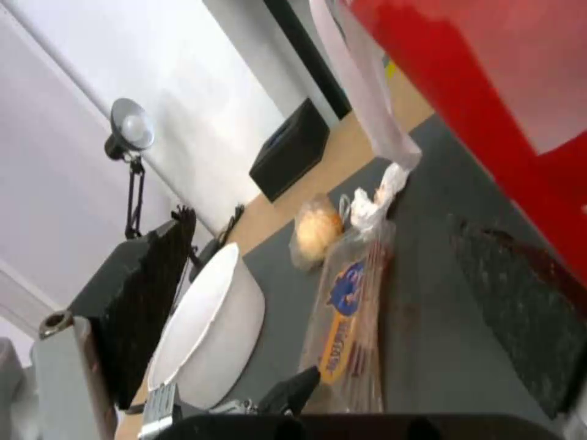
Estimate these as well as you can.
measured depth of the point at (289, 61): 98.7 cm
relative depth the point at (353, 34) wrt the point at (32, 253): -90.6 cm
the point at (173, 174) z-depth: 115.7 cm
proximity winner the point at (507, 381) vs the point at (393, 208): The point at (507, 381)
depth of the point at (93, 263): 115.7 cm
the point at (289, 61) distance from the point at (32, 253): 103.9 cm
